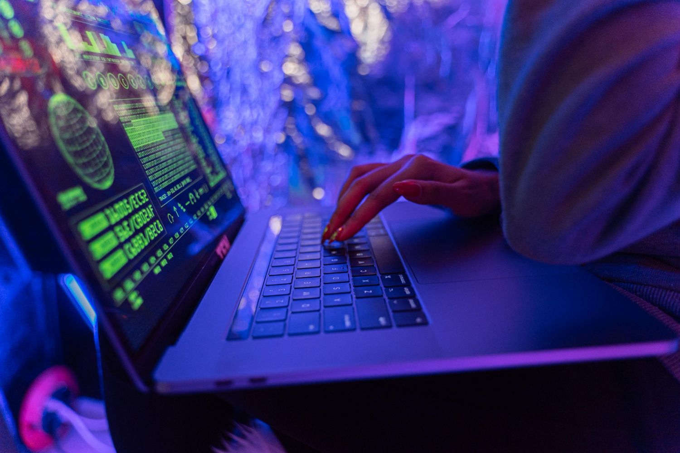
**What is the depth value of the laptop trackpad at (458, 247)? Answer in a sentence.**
The laptop trackpad at (458, 247) lies at roughly 334 mm from the camera.

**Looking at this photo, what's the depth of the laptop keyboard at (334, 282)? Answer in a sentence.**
From the viewpoint of this photo, the laptop keyboard at (334, 282) is 292 mm away.

